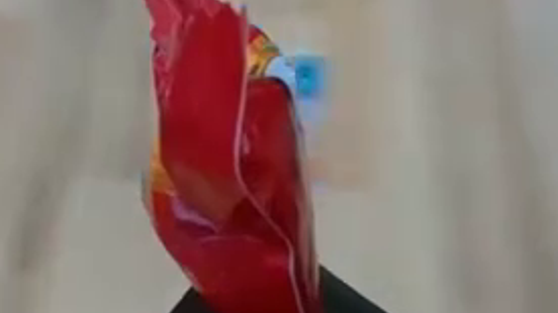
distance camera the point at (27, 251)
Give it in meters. 0.347 meters
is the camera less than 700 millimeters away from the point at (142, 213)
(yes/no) yes
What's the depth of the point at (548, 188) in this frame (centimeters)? 43.8 centimeters
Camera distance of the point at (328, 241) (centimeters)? 38.8 centimeters
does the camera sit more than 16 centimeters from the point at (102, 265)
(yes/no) yes
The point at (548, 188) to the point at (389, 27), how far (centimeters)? 15.0 centimeters
